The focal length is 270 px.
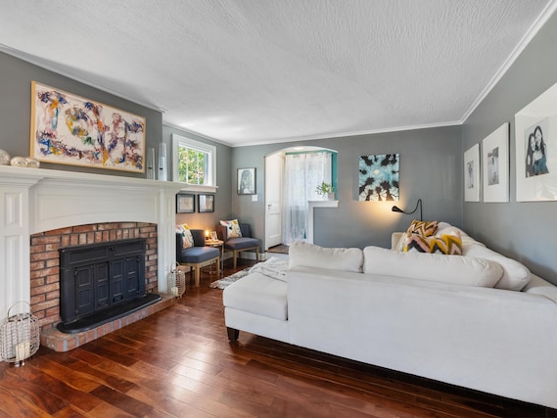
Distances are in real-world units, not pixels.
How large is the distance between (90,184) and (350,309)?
251 cm

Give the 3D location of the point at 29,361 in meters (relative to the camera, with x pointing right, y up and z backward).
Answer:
(-1.83, -1.13, -1.95)

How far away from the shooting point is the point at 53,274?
228 cm

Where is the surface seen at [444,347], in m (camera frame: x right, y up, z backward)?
(0.94, -0.78, -1.52)

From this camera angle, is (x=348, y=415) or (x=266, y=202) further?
(x=266, y=202)

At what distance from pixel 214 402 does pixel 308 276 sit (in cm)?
93

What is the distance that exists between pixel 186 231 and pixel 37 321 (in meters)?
2.17

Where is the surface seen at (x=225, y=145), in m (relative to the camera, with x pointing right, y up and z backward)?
(-1.09, 1.31, -5.47)

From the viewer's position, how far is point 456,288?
4.97ft

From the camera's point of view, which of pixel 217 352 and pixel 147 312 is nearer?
pixel 217 352

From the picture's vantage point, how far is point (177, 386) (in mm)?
1696

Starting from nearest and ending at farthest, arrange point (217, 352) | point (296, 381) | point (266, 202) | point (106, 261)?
point (296, 381)
point (217, 352)
point (106, 261)
point (266, 202)

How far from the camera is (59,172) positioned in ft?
7.05

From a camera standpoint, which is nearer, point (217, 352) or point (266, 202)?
point (217, 352)

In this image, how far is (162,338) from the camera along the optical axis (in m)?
2.31

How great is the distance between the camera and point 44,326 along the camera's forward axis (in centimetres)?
223

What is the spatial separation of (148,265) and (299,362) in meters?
2.11

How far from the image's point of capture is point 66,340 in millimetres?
2092

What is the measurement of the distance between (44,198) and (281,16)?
7.61ft

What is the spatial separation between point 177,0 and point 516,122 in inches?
101

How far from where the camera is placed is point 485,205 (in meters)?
2.95

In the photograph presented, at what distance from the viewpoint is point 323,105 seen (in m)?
3.32

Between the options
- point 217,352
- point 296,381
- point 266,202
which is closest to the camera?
point 296,381
